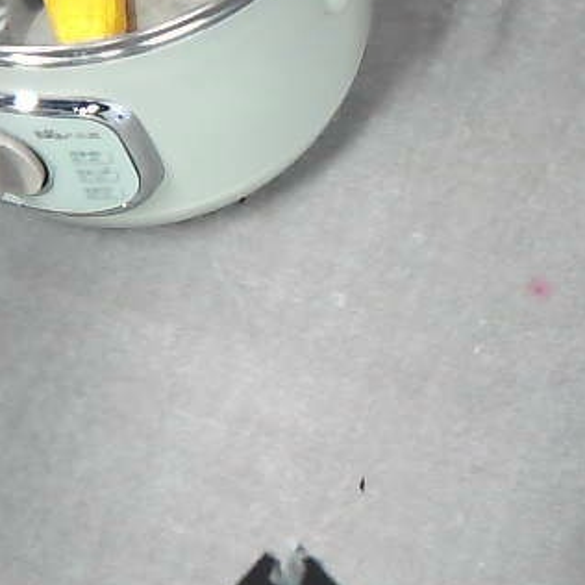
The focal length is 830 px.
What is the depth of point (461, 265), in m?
0.421
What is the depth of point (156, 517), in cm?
39.0
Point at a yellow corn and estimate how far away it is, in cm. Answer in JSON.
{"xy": [84, 2], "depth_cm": 41.7}
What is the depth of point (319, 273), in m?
0.424
